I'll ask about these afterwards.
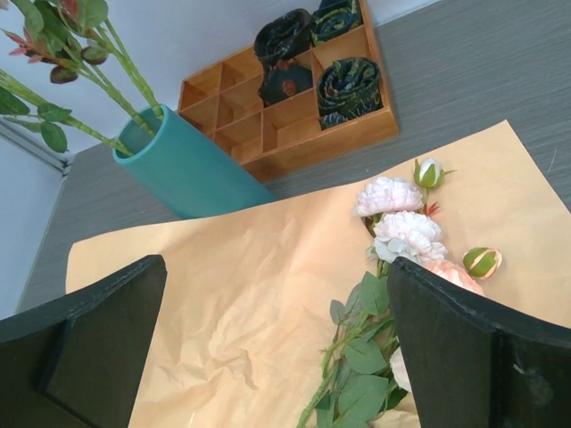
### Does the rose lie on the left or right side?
right

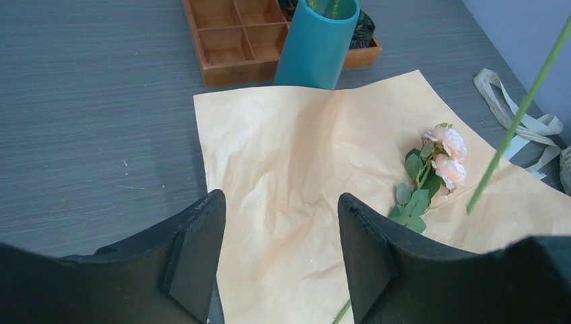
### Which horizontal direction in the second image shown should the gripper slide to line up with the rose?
right

